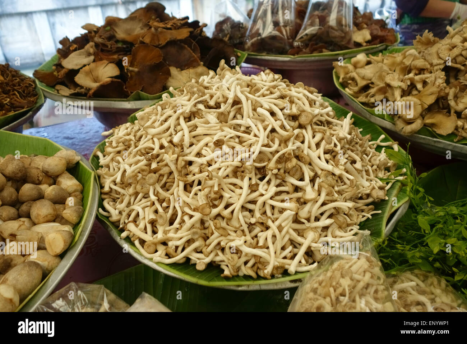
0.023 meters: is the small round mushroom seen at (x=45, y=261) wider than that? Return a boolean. True
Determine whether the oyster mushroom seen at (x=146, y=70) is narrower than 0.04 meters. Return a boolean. False
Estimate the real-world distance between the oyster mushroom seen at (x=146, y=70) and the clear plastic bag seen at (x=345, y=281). 0.645 meters.
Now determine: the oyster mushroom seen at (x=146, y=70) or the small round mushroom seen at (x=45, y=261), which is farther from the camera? The oyster mushroom.
